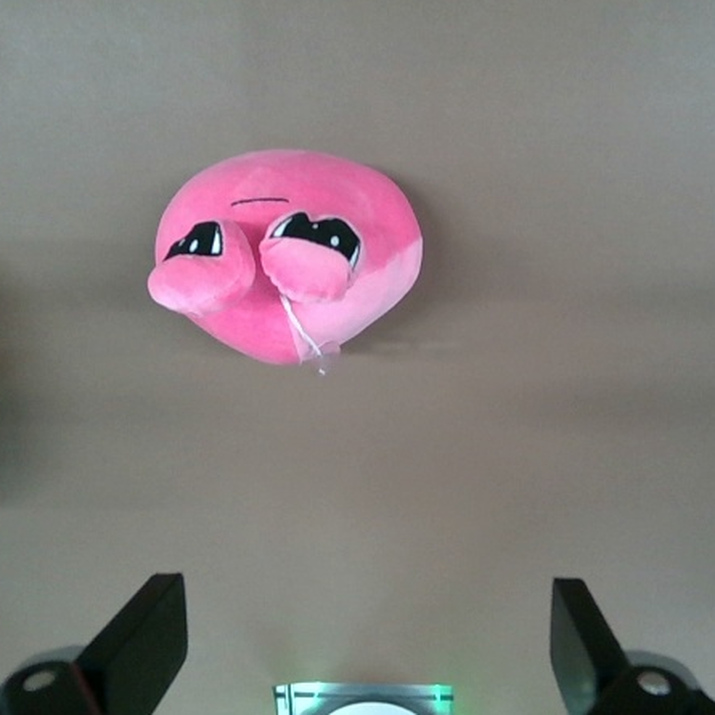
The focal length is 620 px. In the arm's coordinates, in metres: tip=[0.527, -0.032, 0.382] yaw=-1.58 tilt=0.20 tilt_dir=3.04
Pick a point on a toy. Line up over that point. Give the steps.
Toy: at (286, 249)
Spot straight below the gripper: (406, 296)
Gap right in the picture ≈ -0.058 m
Gap up in the picture ≈ 0.065 m
Picture right, in the arm's axes = (cos(yaw), sin(yaw)) = (cos(-1.58), sin(-1.58)) = (-0.009, -1.000)
Picture up, in the arm's axes = (-sin(yaw), cos(yaw)) = (1.000, -0.009)
Move = gap right × picture right + gap up × picture up = -0.058 × (-0.009, -1.000) + 0.065 × (1.000, -0.009) = (0.066, 0.057) m
New position = tip + move = (0.527, -0.032) + (0.066, 0.057) = (0.593, 0.025) m
Length of the move = √(0.066² + 0.057²) = 0.087 m
Lined up already (within 0.02 m)? 0.087 ≥ 0.02, so no
